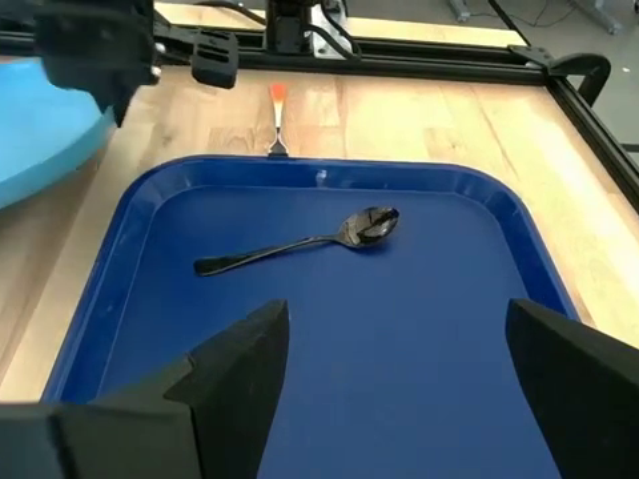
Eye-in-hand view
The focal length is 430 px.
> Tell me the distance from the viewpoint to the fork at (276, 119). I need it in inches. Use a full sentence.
From the lens, the fork at (276, 119) is about 18.8 inches away.
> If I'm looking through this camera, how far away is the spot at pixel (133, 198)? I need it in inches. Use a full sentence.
From the viewpoint of this photo, the spot at pixel (133, 198) is 14.3 inches away.
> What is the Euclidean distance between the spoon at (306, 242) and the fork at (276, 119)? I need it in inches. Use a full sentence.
The real-world distance between the spoon at (306, 242) and the fork at (276, 119) is approximately 7.1 inches.
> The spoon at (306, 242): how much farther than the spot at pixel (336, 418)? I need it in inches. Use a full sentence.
Compared with the spot at pixel (336, 418), the spoon at (306, 242) is farther from the lens by 3.6 inches.
